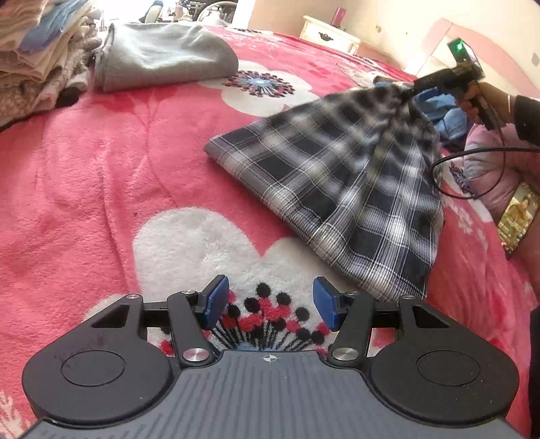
<question>Okay, the spot at pixel [201, 233] versus the spot at pixel [406, 135]: which one's closer to the camera?</question>
<answer>spot at pixel [201, 233]</answer>
<question>Depth to the spot at pixel [150, 149], please. Use m. Digits only.</question>
<answer>0.219</answer>
<question>does the camera sit more than 0.1 m from the spot at pixel [110, 50]
Yes or no?</question>
<answer>yes</answer>
<question>Is the spot at pixel [144, 243] or is the spot at pixel [439, 287] the farther one from the camera?</question>
<answer>spot at pixel [439, 287]</answer>
<question>How far does the spot at pixel [308, 345] lie from the point of view of this shot in m? Digits only.</question>
<answer>0.156</answer>
